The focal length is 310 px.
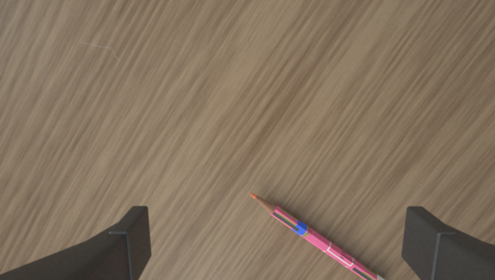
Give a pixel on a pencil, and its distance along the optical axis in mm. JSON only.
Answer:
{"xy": [318, 240], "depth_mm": 182}

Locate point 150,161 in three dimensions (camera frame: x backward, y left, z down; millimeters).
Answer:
(-181, 57, 13)

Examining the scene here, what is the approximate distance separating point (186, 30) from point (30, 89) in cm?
9.5

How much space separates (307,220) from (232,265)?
5.6 centimetres

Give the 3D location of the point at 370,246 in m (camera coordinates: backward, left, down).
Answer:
(-0.190, -0.076, 0.066)

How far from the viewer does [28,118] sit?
17.6cm

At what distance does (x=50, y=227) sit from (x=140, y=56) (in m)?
0.120

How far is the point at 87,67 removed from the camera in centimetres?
17.0

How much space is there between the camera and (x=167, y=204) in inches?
7.32

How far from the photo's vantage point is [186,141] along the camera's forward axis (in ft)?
0.584

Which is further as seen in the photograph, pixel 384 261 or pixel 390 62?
pixel 384 261

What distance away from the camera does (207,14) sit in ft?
0.537

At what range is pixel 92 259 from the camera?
0.245 feet

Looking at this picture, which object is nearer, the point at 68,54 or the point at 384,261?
the point at 68,54

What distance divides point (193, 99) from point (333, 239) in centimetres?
12.0

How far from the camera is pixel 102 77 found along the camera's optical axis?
0.171m

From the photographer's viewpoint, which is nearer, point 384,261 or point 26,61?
point 26,61

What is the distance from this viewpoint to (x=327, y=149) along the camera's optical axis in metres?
0.178
